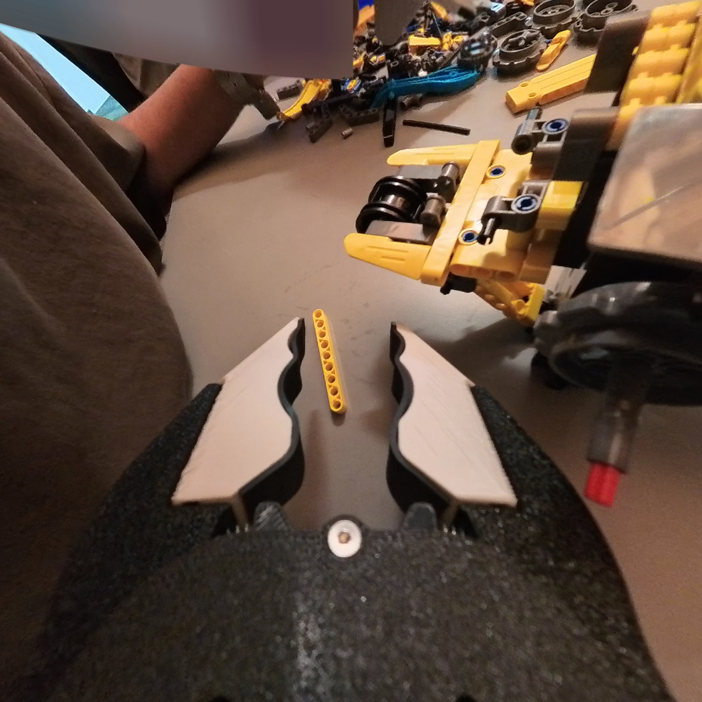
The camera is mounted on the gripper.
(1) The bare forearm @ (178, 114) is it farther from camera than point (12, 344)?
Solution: yes
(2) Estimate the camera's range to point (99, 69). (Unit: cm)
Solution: 81.2 centimetres
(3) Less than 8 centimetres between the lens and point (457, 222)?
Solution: no
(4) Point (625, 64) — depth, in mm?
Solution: 73 millimetres
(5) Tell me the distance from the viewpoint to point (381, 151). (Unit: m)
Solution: 0.262 metres
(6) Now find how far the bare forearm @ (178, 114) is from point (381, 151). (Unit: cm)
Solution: 24.8 centimetres
